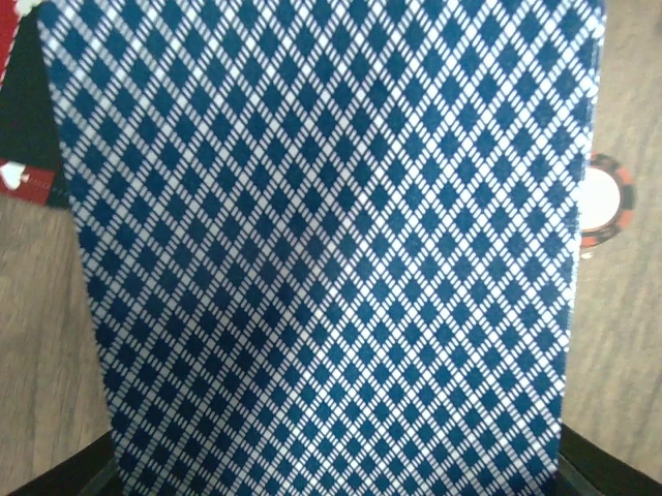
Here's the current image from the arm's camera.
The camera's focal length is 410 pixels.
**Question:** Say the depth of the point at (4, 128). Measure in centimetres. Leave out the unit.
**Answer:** 20.2

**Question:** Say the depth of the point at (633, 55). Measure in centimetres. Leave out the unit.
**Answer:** 17.7

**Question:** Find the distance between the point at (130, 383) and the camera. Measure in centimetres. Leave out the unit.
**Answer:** 5.3

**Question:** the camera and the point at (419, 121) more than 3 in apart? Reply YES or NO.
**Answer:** NO

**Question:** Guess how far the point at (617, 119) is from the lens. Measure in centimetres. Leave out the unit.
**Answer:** 17.8

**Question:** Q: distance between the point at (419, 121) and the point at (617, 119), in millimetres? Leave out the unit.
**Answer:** 181

